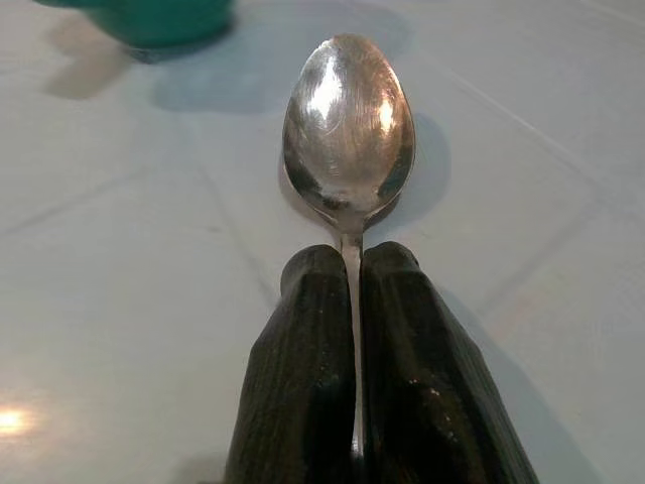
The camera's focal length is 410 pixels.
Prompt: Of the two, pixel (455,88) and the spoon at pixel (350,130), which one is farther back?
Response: pixel (455,88)

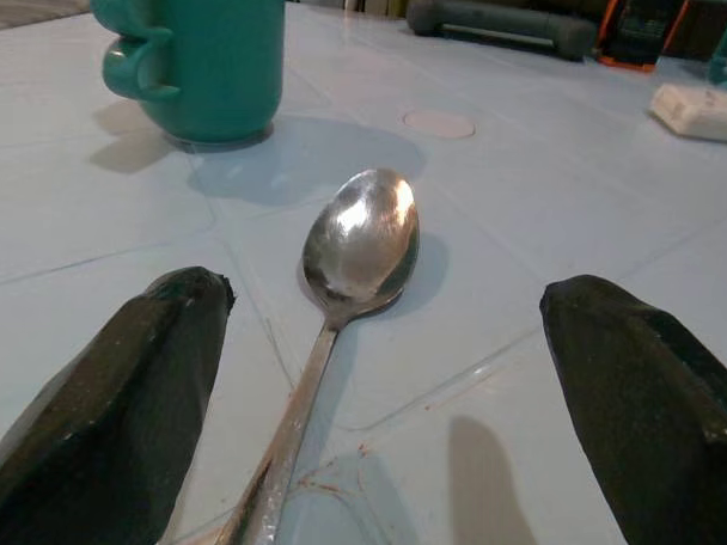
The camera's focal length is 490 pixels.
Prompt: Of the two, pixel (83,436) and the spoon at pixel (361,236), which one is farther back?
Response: the spoon at pixel (361,236)

